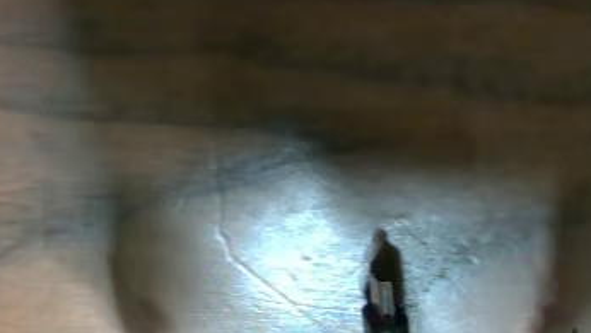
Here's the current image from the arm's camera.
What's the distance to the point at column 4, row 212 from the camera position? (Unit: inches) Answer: approximately 3.8 in
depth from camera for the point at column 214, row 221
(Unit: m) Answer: approximately 0.094 m
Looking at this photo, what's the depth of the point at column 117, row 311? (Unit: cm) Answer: approximately 10.5 cm
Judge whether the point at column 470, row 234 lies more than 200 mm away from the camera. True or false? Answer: false
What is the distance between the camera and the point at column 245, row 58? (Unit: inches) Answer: approximately 3.2 in
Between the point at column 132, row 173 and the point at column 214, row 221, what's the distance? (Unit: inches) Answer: approximately 0.6 in
